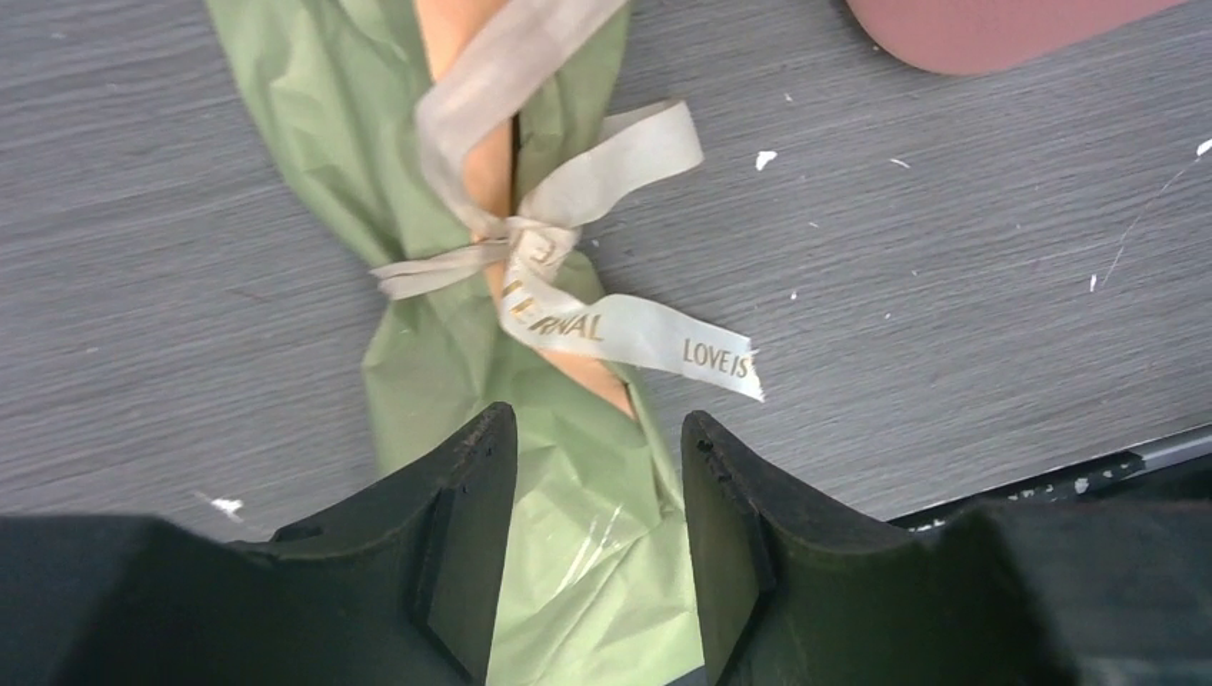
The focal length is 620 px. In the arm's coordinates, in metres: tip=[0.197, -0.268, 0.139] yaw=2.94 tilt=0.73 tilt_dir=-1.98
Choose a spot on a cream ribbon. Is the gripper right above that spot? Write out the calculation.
Cream ribbon: at (625, 329)
Going straight down, the gripper lands at: (560, 361)
Error right in the picture ≈ 0.024 m
Error up in the picture ≈ 0.011 m
Picture right, in the arm's axes = (cos(yaw), sin(yaw)) = (cos(2.94), sin(2.94)) = (-0.980, 0.200)
Picture up, in the arm's axes = (-sin(yaw), cos(yaw)) = (-0.200, -0.980)
Move = error right × picture right + error up × picture up = 0.024 × (-0.980, 0.200) + 0.011 × (-0.200, -0.980) = (-0.026, -0.006) m
New position = tip + move = (0.197, -0.268) + (-0.026, -0.006) = (0.171, -0.274) m
Distance to move = √((-0.026)² + (-0.006)²) = 0.027 m
Lined up (within 0.02 m)? 0.027 ≥ 0.02, so no
